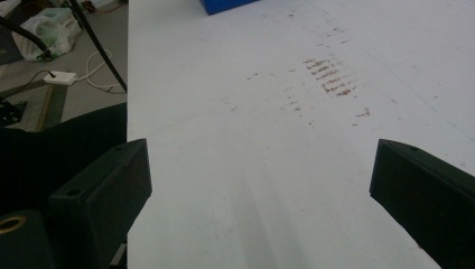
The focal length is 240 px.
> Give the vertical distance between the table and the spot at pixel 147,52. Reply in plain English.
It's 0.0 centimetres up.
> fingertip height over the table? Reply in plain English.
The tips are 10.2 centimetres up.
